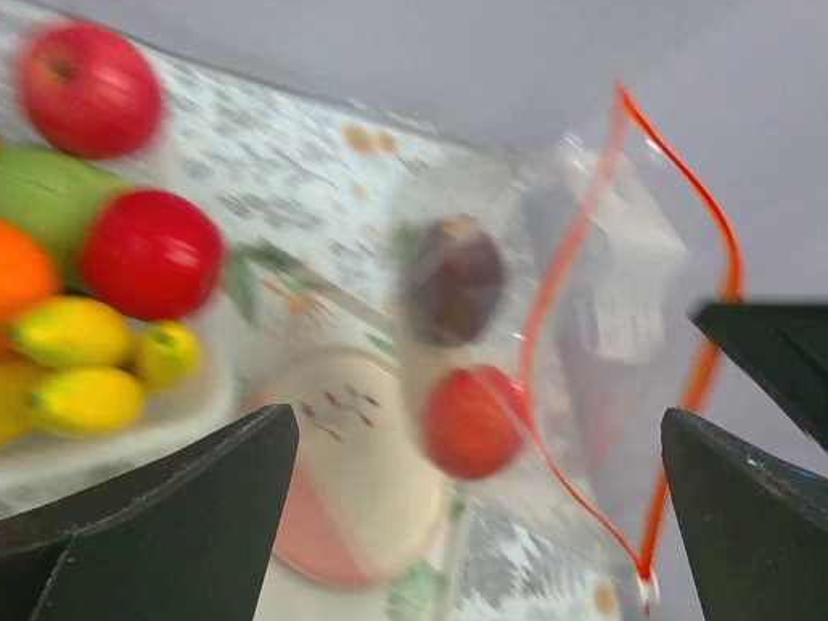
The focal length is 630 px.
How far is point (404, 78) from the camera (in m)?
0.709
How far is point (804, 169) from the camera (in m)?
0.656
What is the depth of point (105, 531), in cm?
7.7
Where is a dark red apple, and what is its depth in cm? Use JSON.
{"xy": [89, 92], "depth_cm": 35.3}
